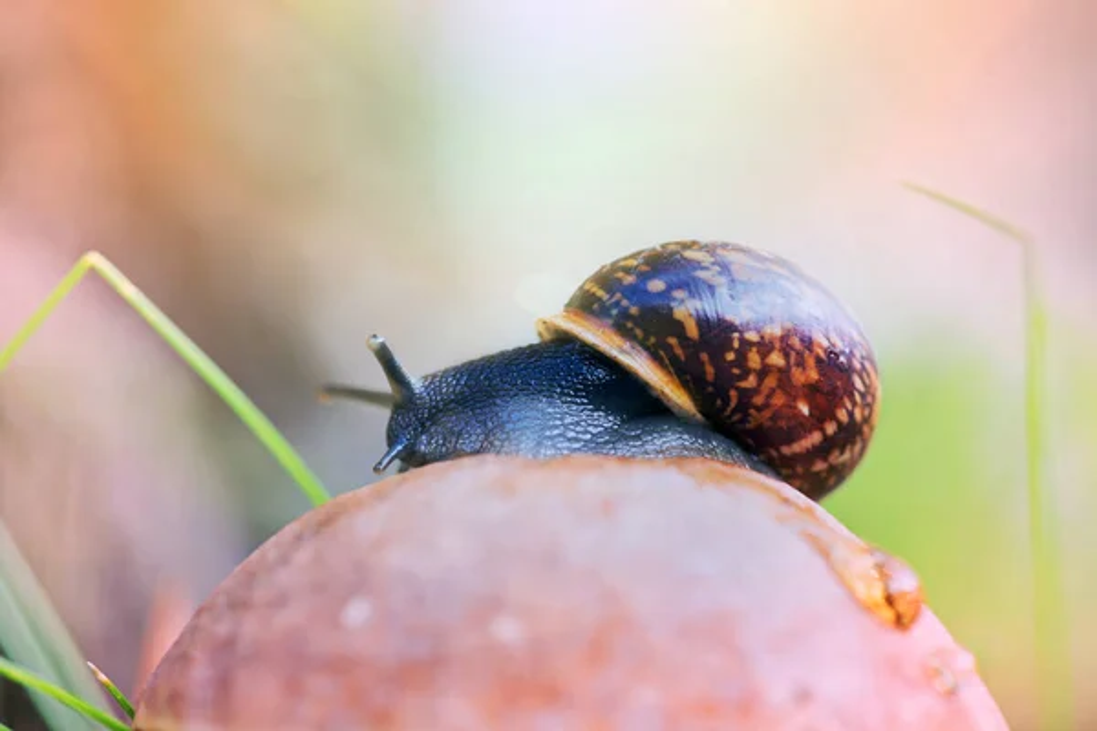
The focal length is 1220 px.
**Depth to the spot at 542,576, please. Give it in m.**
0.049 m

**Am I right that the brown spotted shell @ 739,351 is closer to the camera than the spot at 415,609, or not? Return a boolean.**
false

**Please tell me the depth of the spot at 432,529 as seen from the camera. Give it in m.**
0.050 m

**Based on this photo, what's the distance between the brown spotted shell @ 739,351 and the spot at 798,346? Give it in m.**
0.003 m

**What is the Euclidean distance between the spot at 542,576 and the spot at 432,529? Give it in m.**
0.005 m

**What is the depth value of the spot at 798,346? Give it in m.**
0.071 m

